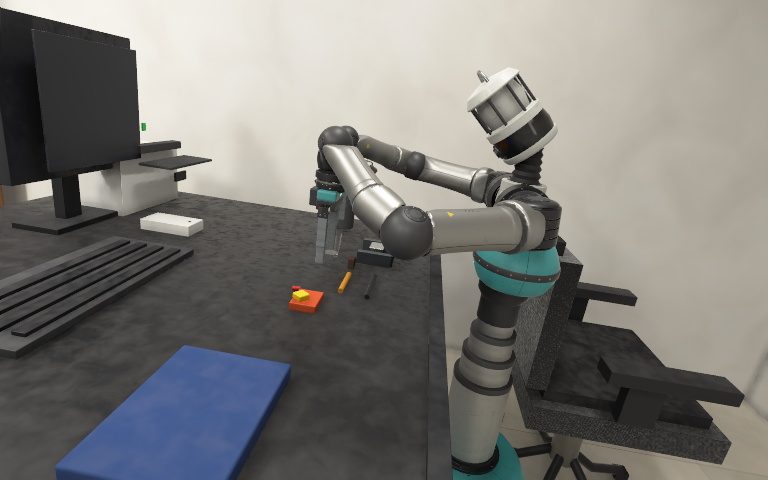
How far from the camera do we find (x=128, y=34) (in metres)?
2.155

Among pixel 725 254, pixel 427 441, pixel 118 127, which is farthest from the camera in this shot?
pixel 725 254

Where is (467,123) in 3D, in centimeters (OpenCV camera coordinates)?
(41.9, -58.5, 209.6)

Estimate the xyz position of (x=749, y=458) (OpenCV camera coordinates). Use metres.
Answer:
(1.675, 1.001, 1.912)

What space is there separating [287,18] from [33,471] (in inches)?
80.25

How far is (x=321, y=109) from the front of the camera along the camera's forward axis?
2.156m

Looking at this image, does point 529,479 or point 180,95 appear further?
point 180,95

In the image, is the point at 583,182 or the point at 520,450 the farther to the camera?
the point at 583,182

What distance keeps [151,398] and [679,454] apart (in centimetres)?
138.7

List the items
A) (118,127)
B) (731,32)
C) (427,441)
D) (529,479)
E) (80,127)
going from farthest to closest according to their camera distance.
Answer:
(731,32)
(529,479)
(118,127)
(80,127)
(427,441)

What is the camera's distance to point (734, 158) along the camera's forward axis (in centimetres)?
200.7

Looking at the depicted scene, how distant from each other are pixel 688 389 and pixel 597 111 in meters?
1.384

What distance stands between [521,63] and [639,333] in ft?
5.231

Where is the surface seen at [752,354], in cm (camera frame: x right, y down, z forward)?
(201.4, 62.6, 228.1)

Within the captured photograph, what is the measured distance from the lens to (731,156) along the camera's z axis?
2.006 metres

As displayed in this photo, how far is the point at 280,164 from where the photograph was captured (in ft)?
7.433

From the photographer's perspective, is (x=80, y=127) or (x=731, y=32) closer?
(x=80, y=127)

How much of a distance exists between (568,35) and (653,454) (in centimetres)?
193.4

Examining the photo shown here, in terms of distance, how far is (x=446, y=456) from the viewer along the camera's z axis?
0.672 m

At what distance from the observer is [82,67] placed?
1.265 metres

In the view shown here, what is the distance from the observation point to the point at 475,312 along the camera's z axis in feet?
7.846

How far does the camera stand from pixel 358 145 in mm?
1133

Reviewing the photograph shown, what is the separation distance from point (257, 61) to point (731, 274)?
2679 mm
